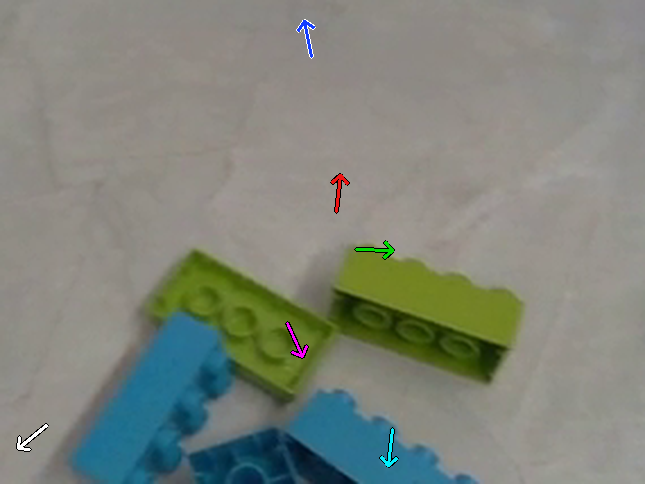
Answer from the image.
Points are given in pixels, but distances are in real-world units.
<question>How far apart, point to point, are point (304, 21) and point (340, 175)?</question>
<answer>9.0 cm</answer>
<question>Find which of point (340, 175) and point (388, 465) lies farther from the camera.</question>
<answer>point (340, 175)</answer>
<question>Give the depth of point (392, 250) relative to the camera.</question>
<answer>35.5 cm</answer>
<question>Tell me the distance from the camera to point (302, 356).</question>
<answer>31.9 cm</answer>
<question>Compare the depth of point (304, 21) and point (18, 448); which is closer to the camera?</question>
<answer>point (18, 448)</answer>
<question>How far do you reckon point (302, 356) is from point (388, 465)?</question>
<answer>5.9 cm</answer>
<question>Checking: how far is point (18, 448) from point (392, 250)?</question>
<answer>16.0 cm</answer>
